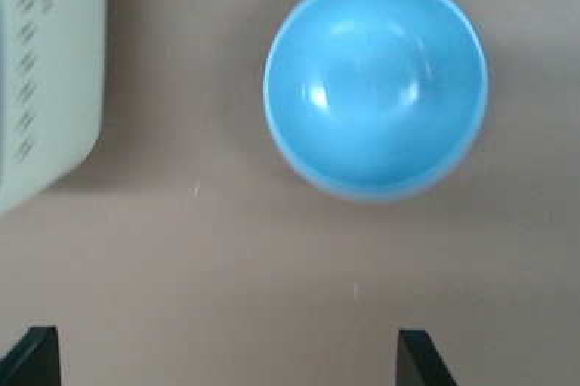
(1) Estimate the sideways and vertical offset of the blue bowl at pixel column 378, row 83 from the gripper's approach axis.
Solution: Right 8.6 cm and up 8.5 cm.
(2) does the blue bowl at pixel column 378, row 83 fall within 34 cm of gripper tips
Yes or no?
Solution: Yes.
